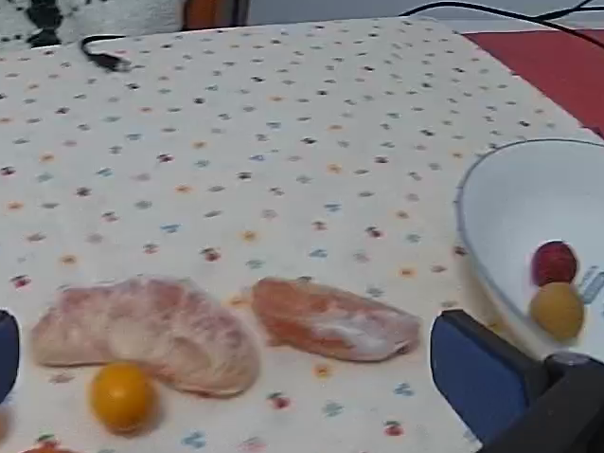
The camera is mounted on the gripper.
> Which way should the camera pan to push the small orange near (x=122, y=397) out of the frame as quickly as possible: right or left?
right
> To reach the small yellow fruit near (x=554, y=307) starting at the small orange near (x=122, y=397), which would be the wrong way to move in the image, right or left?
left
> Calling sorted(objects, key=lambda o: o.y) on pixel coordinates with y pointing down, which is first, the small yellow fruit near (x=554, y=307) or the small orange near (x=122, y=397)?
the small yellow fruit
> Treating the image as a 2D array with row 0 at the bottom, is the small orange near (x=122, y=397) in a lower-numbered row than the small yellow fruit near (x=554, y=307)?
yes
